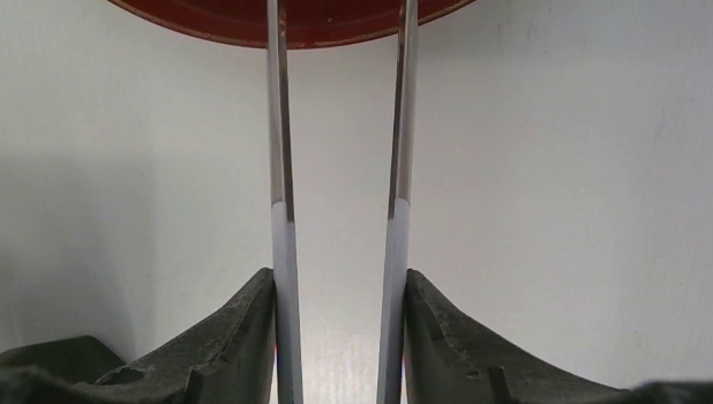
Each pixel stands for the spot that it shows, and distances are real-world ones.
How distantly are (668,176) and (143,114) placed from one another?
24.4 cm

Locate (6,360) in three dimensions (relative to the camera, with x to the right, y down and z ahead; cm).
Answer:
(-16.3, 7.4, 22.3)

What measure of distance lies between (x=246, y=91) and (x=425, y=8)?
87 mm

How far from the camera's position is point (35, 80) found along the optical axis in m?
0.236

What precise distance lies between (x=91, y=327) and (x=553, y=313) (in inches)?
9.45

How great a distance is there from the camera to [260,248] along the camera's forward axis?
246 millimetres

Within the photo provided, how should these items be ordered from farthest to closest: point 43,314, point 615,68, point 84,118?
point 43,314, point 84,118, point 615,68

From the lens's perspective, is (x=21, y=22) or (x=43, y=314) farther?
(x=43, y=314)

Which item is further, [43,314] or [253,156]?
[43,314]

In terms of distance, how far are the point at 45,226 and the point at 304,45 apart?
0.165 m

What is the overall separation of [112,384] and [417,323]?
0.213 ft

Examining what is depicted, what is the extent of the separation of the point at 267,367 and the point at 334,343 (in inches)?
5.73

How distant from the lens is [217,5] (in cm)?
21.5

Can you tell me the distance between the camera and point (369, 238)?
0.241 metres

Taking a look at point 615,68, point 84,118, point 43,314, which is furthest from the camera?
point 43,314

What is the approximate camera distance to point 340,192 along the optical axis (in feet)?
0.779

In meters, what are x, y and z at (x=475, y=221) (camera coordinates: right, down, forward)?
(0.056, 0.009, 0.236)

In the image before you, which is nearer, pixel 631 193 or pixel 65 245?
pixel 631 193

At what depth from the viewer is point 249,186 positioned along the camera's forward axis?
0.240 m

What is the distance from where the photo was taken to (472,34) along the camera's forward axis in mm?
219

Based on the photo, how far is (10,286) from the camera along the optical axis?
25.9 centimetres

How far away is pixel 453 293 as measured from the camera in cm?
24.4

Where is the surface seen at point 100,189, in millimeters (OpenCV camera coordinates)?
(-127, -6, 245)
